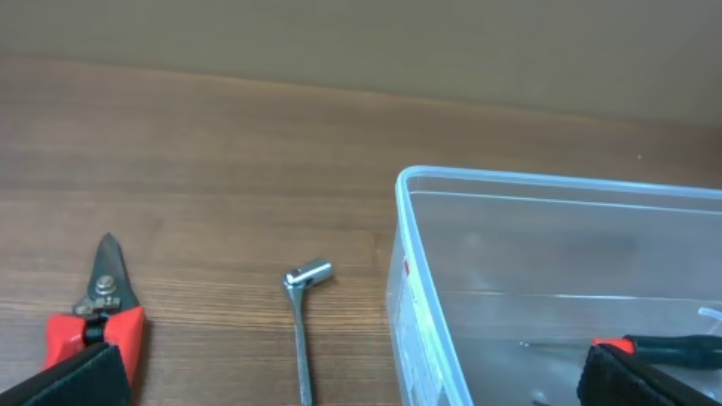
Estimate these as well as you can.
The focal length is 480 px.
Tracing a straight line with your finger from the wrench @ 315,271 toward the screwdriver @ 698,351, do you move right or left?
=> right
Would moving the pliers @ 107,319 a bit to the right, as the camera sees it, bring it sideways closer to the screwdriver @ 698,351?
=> yes
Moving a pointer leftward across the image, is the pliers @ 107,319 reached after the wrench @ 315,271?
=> yes
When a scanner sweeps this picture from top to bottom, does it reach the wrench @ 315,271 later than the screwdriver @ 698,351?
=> no
